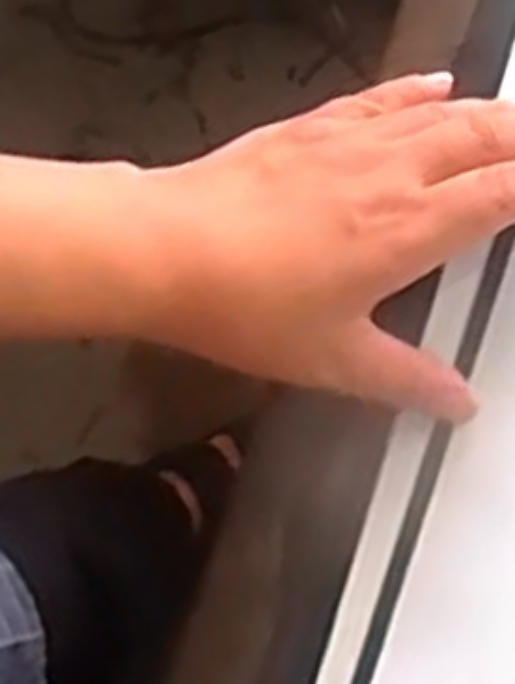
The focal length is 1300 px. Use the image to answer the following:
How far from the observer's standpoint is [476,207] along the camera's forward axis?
1.381ft

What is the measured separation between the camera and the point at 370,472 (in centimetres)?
44.3

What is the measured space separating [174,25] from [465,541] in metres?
1.079

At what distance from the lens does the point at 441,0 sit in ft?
1.573

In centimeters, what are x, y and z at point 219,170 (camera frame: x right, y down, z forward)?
(-1.3, -5.7, 42.7)

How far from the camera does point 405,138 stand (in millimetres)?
433

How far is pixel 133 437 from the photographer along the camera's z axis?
128.0 cm

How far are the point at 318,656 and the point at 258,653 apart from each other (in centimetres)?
2.0

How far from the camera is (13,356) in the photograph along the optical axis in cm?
126.0

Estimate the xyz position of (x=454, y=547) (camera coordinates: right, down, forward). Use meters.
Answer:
(0.068, 0.070, 0.451)

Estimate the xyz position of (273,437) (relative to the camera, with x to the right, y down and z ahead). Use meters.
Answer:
(0.006, 0.032, 0.444)

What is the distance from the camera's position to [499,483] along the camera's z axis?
17.81 inches

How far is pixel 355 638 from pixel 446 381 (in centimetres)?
9.1

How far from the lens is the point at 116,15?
143.1cm

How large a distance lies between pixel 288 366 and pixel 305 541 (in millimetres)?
60

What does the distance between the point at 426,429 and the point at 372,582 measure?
0.179ft

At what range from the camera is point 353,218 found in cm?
41.2
